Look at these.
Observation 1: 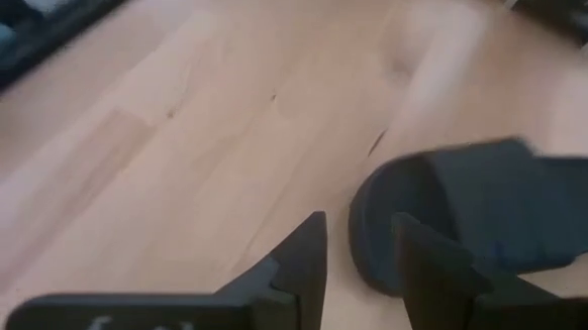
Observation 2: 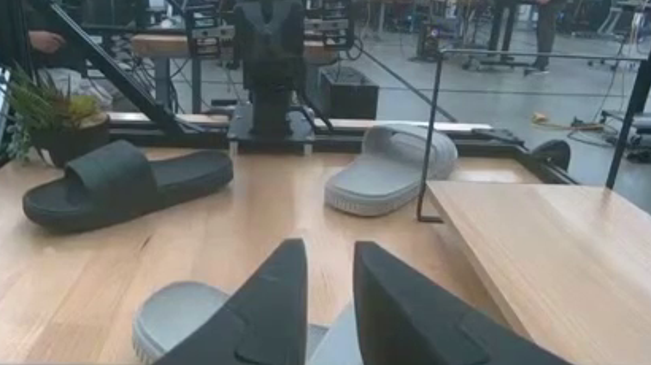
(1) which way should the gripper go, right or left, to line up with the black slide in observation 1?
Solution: right
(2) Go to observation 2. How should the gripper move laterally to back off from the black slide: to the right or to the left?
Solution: right
